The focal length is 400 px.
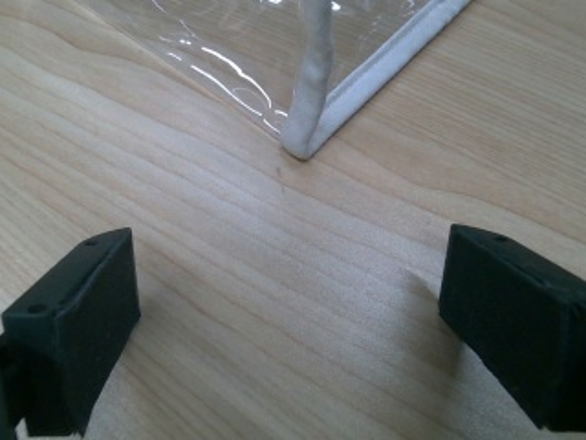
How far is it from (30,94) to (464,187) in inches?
5.87

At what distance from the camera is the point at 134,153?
123 mm

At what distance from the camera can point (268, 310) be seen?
0.336 feet

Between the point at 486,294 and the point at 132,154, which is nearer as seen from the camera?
the point at 486,294

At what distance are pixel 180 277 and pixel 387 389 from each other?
58 mm

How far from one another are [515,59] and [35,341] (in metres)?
0.176

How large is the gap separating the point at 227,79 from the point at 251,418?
0.359ft

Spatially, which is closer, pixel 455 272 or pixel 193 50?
pixel 455 272

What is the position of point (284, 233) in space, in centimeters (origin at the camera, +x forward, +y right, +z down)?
(11.3, -0.3, 0.4)

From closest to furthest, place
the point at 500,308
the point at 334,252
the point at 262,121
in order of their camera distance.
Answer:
the point at 500,308
the point at 334,252
the point at 262,121

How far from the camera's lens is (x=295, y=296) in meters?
0.105

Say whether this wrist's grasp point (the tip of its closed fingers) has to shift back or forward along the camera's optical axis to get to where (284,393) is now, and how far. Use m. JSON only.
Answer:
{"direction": "back", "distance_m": 0.019}

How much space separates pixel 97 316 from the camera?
67mm

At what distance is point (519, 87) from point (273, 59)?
8.8cm

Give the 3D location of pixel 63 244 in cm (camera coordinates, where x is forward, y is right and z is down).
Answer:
(10.6, -6.5, 0.7)

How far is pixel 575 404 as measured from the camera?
0.064m

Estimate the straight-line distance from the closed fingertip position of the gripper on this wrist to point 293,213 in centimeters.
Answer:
1.0

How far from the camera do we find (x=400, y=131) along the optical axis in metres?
0.135

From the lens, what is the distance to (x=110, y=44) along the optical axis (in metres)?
0.147

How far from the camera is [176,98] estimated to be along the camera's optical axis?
136mm

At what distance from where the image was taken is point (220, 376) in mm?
94

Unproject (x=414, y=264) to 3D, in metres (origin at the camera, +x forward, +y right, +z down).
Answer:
(0.112, 0.033, 0.012)

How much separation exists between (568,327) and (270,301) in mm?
63

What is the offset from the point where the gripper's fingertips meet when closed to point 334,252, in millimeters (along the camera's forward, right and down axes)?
(-1, 14, 2)

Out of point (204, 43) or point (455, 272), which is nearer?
point (455, 272)

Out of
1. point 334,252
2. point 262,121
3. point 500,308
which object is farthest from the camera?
point 262,121

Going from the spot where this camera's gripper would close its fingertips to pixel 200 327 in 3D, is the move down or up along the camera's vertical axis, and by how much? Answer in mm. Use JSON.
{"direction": "down", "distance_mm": 21}
